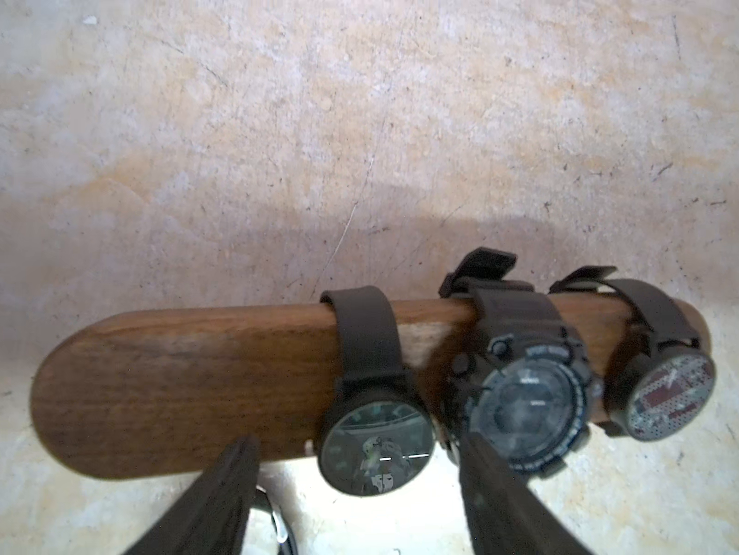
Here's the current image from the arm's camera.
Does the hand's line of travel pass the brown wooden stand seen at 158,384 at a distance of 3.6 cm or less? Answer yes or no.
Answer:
No
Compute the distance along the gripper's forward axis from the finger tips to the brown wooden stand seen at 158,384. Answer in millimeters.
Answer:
7 mm
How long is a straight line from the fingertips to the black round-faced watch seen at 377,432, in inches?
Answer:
0.3 in
